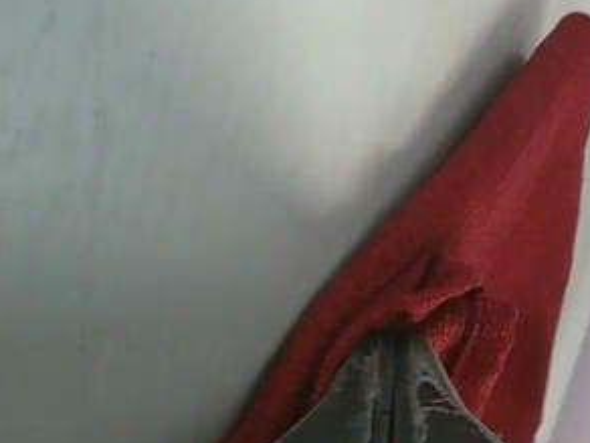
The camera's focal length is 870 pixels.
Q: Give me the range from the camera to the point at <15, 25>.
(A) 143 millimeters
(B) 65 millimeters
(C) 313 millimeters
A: B
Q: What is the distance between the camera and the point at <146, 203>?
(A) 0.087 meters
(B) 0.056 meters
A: A
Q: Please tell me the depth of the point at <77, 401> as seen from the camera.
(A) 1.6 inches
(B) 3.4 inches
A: B
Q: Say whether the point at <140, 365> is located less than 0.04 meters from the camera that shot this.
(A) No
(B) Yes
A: A
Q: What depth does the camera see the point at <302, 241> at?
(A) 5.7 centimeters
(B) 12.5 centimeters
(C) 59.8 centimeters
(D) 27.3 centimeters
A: B
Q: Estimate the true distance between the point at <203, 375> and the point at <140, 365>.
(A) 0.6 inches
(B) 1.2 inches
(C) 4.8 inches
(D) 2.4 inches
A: A
